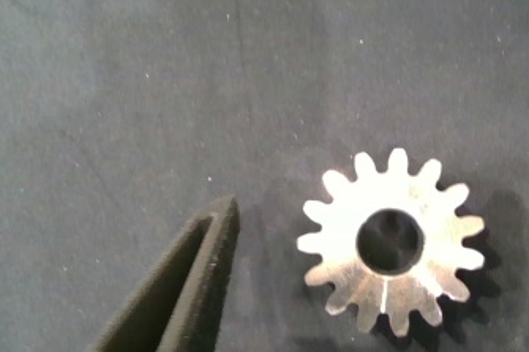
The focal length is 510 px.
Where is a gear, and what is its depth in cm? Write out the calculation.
Pixel: (390, 288)
Edge pixels: (320, 228), (482, 258)
Apparent span = sqrt((482 - 320)^2 + (258 - 228)^2) = 165 px
Actual span ≈ 3.7 cm
Depth = focal length * actual span / apparent span = 510 * 3.7 / 165 = 11.4 cm
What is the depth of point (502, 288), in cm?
13.8
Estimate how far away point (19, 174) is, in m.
0.147
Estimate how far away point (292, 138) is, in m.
0.141
